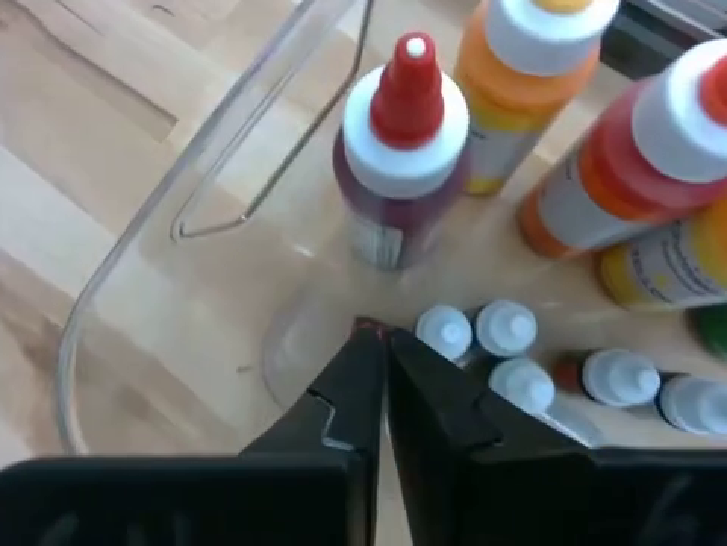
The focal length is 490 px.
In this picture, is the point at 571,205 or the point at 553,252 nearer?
the point at 571,205

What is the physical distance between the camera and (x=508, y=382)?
160 mm

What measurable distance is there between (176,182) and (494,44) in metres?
0.146

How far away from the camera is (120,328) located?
0.663 feet

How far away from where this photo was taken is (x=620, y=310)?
0.200m

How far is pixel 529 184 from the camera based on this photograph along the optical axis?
21.1 centimetres

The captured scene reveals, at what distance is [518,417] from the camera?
0.069 m

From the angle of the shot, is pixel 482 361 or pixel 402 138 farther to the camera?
pixel 482 361

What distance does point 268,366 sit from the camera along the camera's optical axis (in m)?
0.198

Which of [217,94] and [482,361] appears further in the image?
[217,94]

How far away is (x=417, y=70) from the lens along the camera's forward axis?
8.7 cm

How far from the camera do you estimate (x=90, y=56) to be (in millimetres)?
224

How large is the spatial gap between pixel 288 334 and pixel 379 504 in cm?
7.4

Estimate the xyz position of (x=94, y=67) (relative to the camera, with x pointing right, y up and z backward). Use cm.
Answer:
(-12.6, 9.6, -22.3)

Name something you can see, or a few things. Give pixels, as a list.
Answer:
- clear plastic bin (164, 197)

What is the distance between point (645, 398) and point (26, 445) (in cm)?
23.0

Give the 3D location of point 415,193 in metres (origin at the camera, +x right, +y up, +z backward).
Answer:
(0.012, 0.019, -0.117)

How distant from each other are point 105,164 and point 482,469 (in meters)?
0.216
